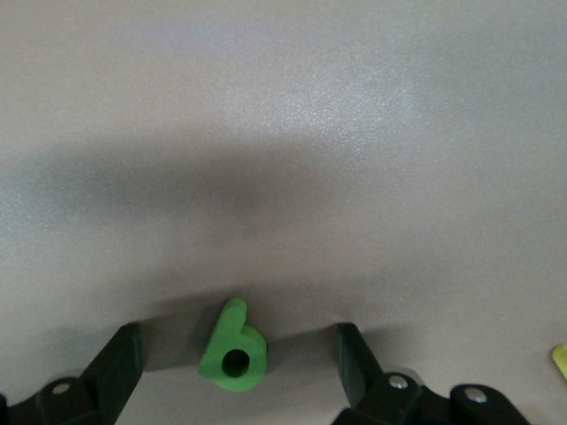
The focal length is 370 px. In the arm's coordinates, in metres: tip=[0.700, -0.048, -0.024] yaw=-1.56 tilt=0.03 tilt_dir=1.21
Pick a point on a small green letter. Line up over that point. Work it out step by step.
Small green letter: pixel (235, 359)
Going straight down, the gripper lands at: (240, 332)
Offset right in the image ≈ -0.001 m
Offset up in the image ≈ -0.002 m
Image right, in the arm's axes = (cos(yaw), sin(yaw)) = (cos(-1.56), sin(-1.56)) = (0.011, -1.000)
Image up, in the arm's axes = (-sin(yaw), cos(yaw)) = (1.000, 0.011)
Move = offset right × image right + offset up × image up = -0.001 × (0.011, -1.000) + (-0.002) × (1.000, 0.011) = (-0.002, 0.001) m
New position = tip + move = (0.700, -0.048) + (-0.002, 0.001) = (0.698, -0.047) m
Distance to move = √((-0.002)² + 0.001²) = 0.002 m
Lined up before moving (within 0.02 m)? 0.002 < 0.02, so yes
